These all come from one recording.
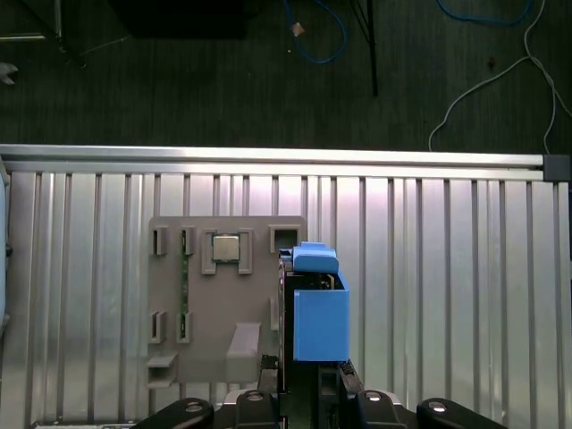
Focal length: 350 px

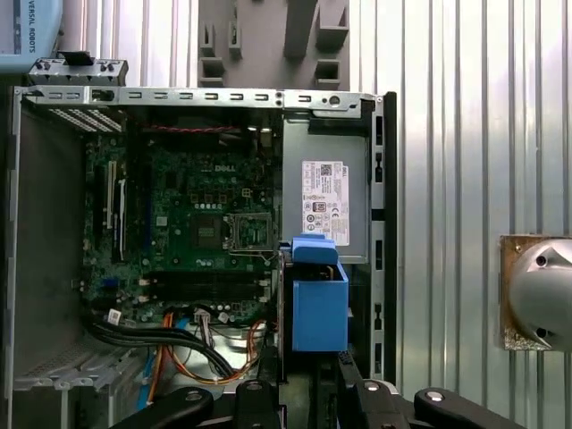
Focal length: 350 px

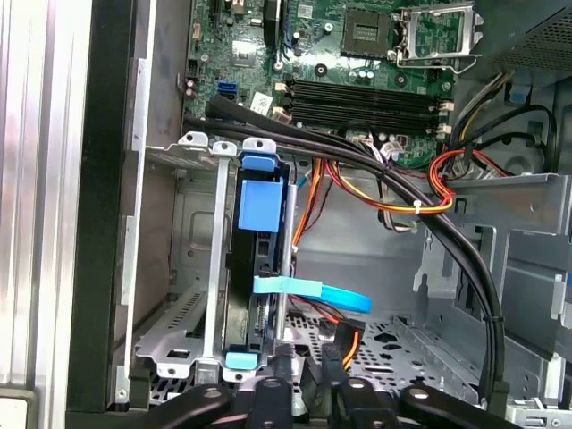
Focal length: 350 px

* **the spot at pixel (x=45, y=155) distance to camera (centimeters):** 33.4
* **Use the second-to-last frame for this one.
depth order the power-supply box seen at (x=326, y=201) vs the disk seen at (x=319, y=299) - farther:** power-supply box
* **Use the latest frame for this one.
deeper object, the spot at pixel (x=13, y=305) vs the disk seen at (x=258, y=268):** spot at pixel (x=13, y=305)
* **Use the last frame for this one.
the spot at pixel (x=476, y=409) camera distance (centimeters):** 9.8
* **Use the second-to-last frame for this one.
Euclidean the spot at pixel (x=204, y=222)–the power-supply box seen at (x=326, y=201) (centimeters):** 19.7
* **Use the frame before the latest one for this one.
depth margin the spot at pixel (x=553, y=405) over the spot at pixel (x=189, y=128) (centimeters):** 16.7
